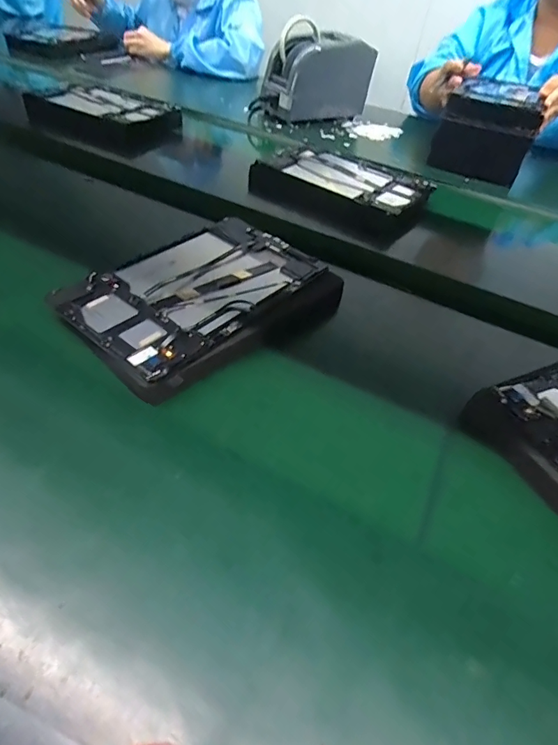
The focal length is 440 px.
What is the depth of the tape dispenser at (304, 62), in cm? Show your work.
Edge pixels: (248, 120), (376, 50)
Physical size: about 30.3 cm
Apparent size = sqrt((376 - 248)^2 + (120 - 50)^2) = 146 px
Depth = focal length * physical size / apparent size = 440 * 30.3 / 146 = 91.3 cm
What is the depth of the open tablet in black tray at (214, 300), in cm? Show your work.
Edge pixels: (101, 360), (308, 255)
Physical size: about 23.2 cm
Apparent size = sqrt((308 - 101)^2 + (360 - 255)^2) = 232 px
Depth = focal length * physical size / apparent size = 440 * 23.2 / 232 = 44.0 cm
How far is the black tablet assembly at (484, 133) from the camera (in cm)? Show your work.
Edge pixels: (501, 82), (472, 179)
Physical size: about 19.1 cm
Apparent size = sqrt((501 - 472)^2 + (179 - 82)^2) = 101 px
Depth = focal length * physical size / apparent size = 440 * 19.1 / 101 = 83.2 cm
